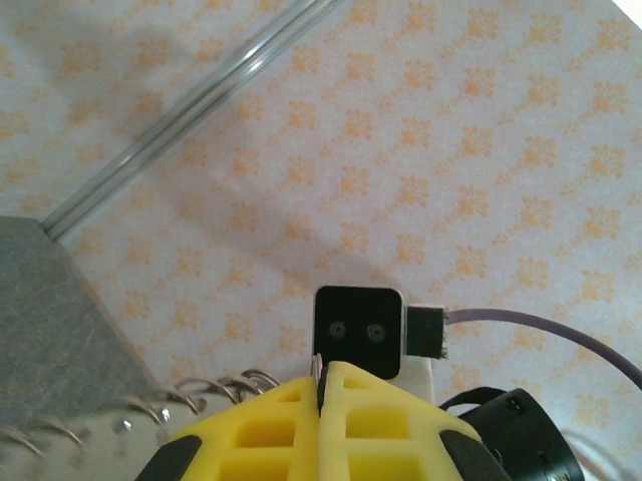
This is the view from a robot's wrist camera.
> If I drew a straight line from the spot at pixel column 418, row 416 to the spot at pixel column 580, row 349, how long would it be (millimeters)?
665 mm.
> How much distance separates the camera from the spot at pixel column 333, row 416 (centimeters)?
6.9 cm.
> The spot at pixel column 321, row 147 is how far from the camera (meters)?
0.654 m.
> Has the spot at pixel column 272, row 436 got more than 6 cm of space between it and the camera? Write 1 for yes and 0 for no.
1
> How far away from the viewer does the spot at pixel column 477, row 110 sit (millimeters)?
620 mm.
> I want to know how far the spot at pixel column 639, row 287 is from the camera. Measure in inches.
22.9 in.
